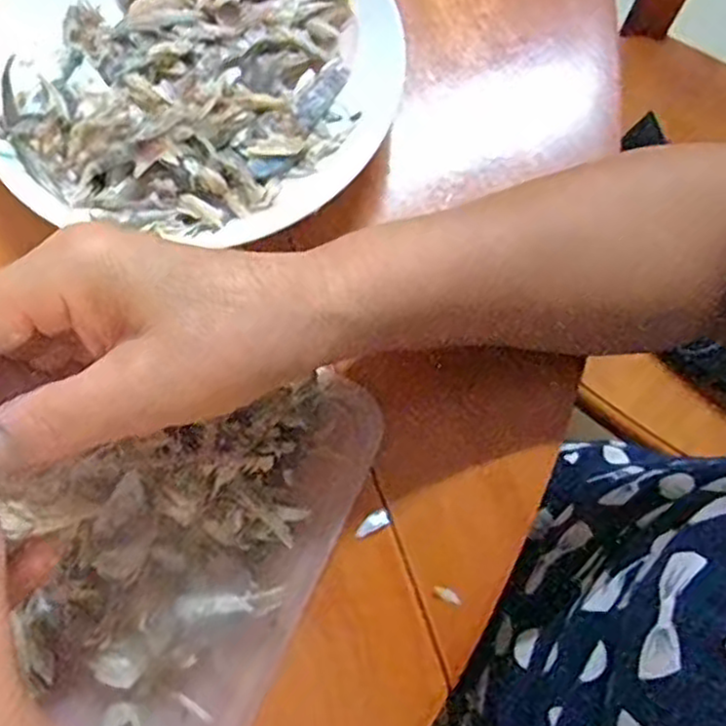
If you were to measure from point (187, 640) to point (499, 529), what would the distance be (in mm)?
136

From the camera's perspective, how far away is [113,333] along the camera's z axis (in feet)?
0.696

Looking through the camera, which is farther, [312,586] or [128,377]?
[312,586]

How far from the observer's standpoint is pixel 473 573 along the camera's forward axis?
1.033 ft

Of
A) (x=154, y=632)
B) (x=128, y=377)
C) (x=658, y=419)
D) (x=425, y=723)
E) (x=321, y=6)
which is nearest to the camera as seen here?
(x=128, y=377)

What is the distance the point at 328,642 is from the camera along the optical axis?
29.8 cm

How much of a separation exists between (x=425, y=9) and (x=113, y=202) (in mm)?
202

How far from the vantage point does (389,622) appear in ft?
1.000

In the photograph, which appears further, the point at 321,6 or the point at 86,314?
the point at 321,6

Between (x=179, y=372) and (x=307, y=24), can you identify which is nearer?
(x=179, y=372)

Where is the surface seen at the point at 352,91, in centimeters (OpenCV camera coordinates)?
(-0.6, -13.6, 35.4)

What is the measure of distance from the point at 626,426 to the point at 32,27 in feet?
1.861

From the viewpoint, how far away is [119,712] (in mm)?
278

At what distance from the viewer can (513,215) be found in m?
0.270

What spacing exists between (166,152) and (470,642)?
9.81 inches

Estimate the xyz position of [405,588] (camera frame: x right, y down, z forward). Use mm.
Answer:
(17, 94, 310)

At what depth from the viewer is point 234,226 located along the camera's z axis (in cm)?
32.5

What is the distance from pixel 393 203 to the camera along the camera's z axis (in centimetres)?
35.2

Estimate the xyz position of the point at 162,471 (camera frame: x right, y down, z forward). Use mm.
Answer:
(-75, 40, 268)

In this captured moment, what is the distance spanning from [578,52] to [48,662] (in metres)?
0.382

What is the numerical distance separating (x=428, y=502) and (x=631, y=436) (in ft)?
1.364

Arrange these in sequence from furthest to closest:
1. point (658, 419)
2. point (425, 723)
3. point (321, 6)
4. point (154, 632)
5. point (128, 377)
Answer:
point (658, 419), point (321, 6), point (425, 723), point (154, 632), point (128, 377)

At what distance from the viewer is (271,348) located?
0.223 metres
